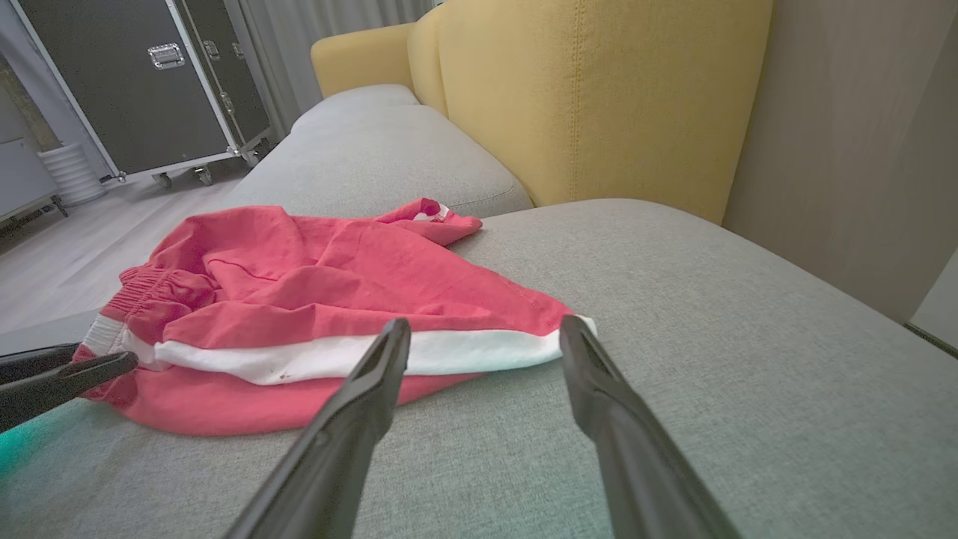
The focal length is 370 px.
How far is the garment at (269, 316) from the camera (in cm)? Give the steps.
True size ≈ 23.6 cm
Edges: (81, 346), (507, 280)
Size in the image = √((507 - 81)² + (346 - 280)²) = 431 px
Depth = focal length × true size / size in the image = 370 × 23.6 / 431 = 20.3 cm
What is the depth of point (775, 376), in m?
0.184
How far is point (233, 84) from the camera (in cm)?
228.1
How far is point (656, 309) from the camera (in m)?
0.233
